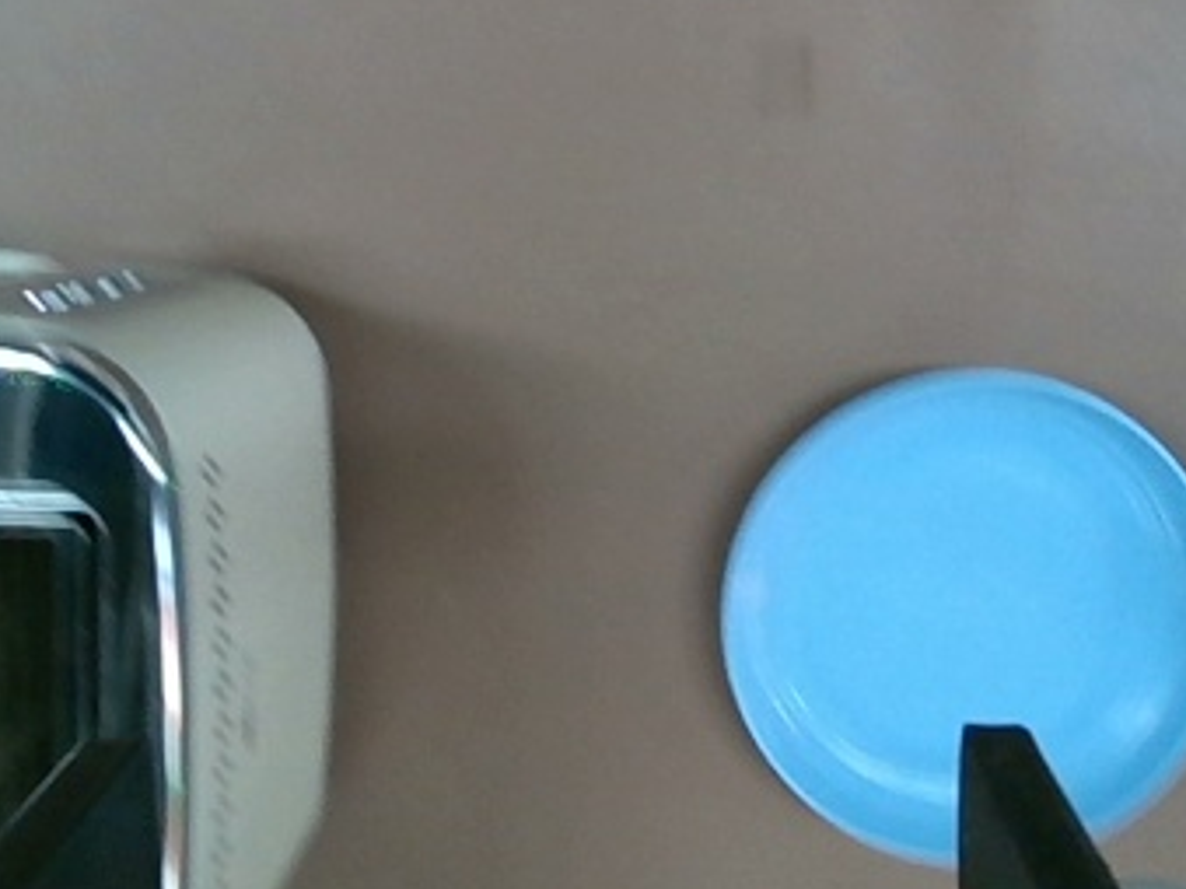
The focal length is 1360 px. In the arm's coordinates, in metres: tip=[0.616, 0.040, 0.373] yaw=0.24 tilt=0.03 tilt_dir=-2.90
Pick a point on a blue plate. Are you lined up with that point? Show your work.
Blue plate: pixel (974, 547)
Going straight down, the gripper lands at: (659, 321)
Gap right in the image ≈ 0.125 m
Gap up in the image ≈ -0.092 m
Image right, in the arm's axes = (cos(yaw), sin(yaw)) = (cos(0.24), sin(0.24)) = (0.971, 0.238)
Image up, in the arm's axes = (-sin(yaw), cos(yaw)) = (-0.238, 0.971)
Move = gap right * image right + gap up * image up = 0.125 * (0.971, 0.238) + (-0.092) * (-0.238, 0.971) = (0.143, -0.060) m
Target = tip + move = (0.616, 0.040) + (0.143, -0.060) = (0.759, -0.020) m
Length of the move = sqrt(0.143^2 + (-0.060)^2) = 0.155 m
Lined up (within 0.02 m)? 0.155 >= 0.02, so no
